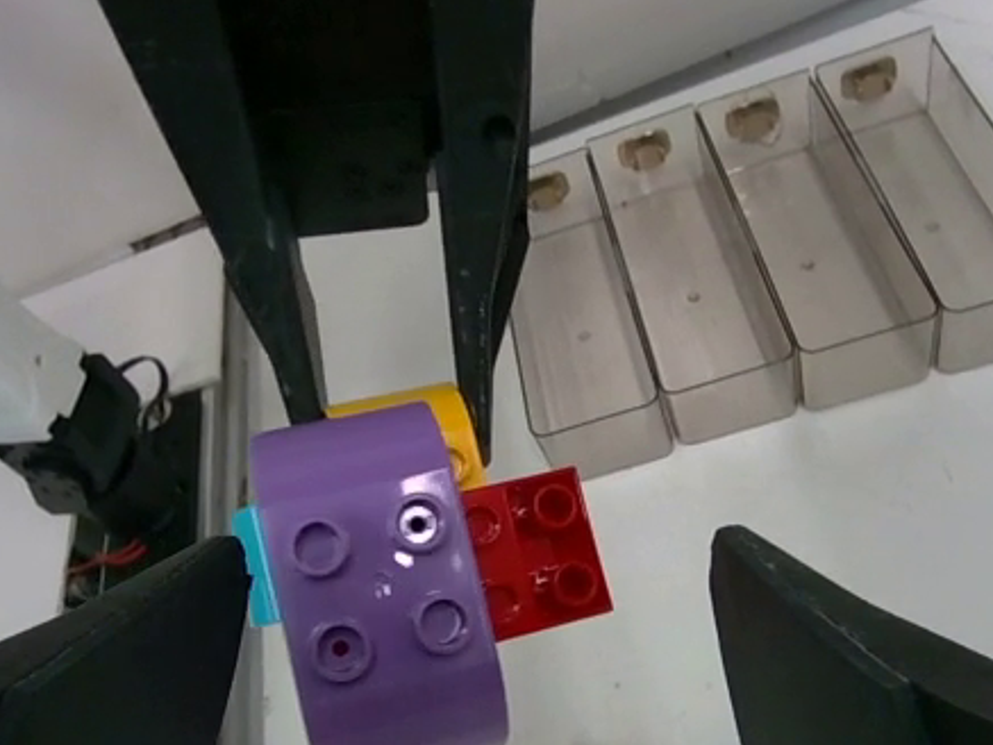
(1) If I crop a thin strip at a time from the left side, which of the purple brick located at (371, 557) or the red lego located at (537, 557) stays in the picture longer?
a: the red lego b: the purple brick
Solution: a
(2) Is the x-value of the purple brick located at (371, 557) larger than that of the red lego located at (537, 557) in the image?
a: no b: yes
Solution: a
